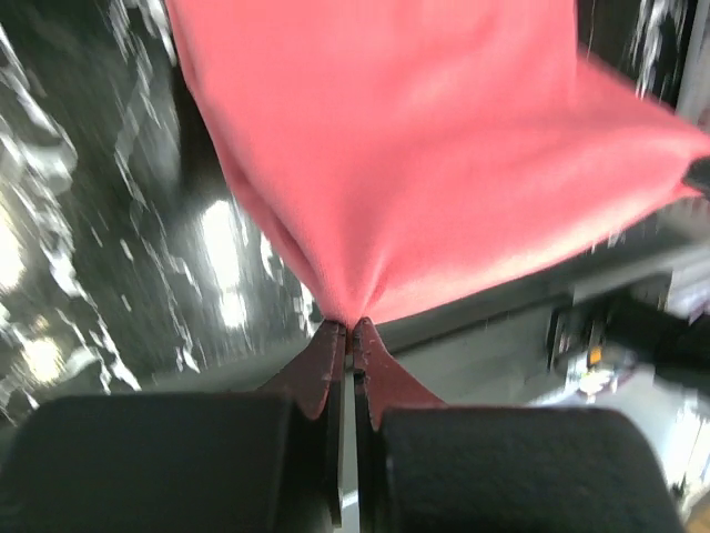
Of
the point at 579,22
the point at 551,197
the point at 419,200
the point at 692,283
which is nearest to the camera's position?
the point at 419,200

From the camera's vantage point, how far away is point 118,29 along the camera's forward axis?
19.6 cm

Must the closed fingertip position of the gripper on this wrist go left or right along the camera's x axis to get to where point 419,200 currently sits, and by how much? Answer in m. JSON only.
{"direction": "right", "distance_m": 0.033}

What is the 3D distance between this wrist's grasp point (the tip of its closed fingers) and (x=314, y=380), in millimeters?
62

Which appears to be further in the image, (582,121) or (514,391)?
(514,391)

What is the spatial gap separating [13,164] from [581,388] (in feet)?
1.780

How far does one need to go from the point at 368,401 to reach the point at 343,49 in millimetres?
214

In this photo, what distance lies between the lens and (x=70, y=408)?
0.034m

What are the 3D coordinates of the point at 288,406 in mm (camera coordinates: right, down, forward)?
(-6, 12, 38)

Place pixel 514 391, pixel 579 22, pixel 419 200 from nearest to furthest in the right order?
pixel 419 200 < pixel 579 22 < pixel 514 391

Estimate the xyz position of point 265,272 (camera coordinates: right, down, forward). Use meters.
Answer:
(-0.056, 0.001, 0.269)

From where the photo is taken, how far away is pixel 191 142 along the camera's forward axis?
8.90 inches

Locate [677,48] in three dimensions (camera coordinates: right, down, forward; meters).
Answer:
(0.295, -0.204, 0.394)

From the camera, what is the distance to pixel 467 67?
0.870 ft

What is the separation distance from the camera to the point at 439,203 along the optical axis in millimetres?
218

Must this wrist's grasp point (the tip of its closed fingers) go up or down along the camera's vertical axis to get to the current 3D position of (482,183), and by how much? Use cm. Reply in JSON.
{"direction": "up", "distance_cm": 6.6}

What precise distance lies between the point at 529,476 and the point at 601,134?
28.0cm

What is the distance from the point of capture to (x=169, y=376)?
0.260 m

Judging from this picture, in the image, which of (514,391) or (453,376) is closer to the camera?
(453,376)

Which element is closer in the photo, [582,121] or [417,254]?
[417,254]

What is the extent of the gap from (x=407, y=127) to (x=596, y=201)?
0.114 meters

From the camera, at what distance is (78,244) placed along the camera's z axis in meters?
0.215

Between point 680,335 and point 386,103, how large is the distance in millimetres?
364

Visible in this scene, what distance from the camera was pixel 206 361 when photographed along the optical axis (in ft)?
0.881

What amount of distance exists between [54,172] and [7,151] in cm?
1.9

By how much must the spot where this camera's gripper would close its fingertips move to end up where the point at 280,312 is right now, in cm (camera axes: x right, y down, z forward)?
(-4.8, 0.8, 13.3)

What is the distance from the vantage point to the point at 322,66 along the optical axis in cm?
22.9
